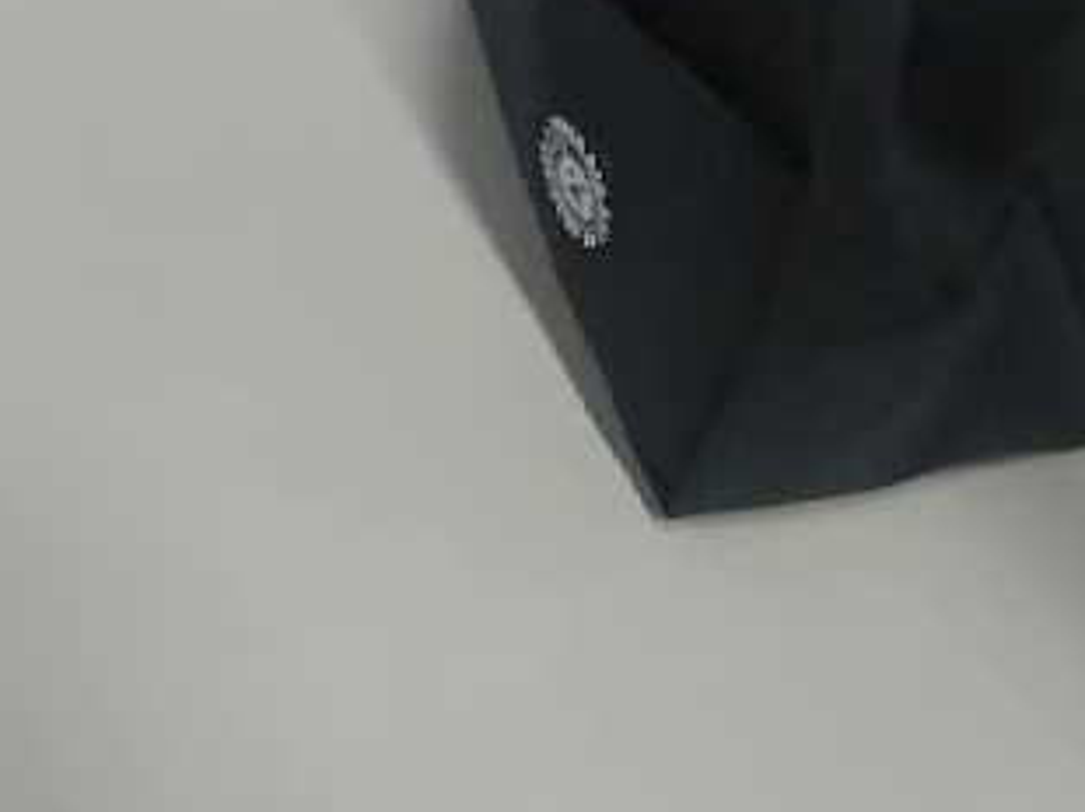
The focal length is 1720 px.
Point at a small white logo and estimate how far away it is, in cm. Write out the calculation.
Location: (572, 180)
Opposite edges: (552, 116), (595, 246)
Size in pixels = √((595 - 552)² + (246 - 116)²) = 137 px
Actual size ≈ 3.3 cm
Distance = focal length · actual size / size in pixels = 1720 · 3.3 / 137 = 41.4 cm
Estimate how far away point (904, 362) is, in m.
0.38
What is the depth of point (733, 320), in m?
0.38
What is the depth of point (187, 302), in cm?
46.2
